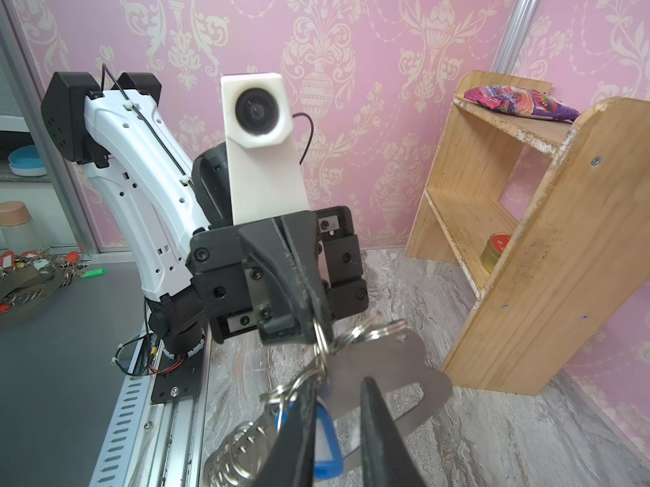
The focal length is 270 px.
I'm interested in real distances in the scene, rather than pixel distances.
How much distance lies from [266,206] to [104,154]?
30.8cm

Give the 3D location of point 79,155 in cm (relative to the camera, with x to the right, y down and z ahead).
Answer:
(-28.8, -9.7, 33.4)

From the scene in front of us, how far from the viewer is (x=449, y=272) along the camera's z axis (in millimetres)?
803

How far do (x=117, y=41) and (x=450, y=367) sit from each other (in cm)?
83.9

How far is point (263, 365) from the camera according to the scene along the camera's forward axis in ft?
1.715

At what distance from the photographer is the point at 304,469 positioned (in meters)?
0.064

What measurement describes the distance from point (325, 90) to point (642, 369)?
81.1 centimetres

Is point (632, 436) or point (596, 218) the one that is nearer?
point (596, 218)

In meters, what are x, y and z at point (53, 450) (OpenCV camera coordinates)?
(-0.368, 0.263, 0.396)

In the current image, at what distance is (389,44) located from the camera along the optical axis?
0.618 m

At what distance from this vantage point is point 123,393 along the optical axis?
461 mm

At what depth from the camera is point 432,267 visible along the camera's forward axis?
812 mm

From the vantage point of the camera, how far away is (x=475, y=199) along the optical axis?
706 millimetres

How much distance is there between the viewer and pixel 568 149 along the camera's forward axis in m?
0.283

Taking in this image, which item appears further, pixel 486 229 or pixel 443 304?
pixel 443 304

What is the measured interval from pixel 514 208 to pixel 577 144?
1.538 ft

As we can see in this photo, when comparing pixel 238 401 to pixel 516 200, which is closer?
pixel 238 401

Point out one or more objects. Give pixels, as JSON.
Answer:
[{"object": "keyring", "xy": [388, 370]}, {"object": "keys", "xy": [327, 438]}]
